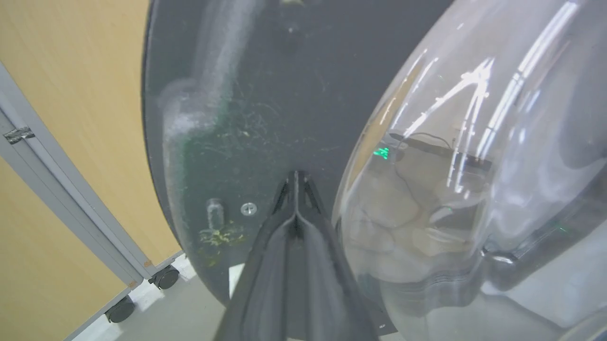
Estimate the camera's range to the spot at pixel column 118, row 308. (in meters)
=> 0.559 m.
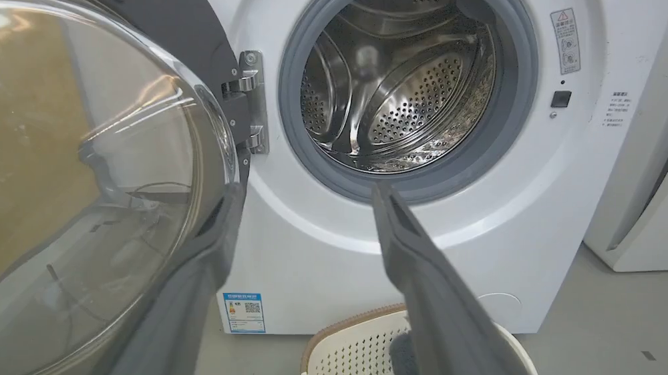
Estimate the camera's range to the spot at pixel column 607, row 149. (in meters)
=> 0.454 m.
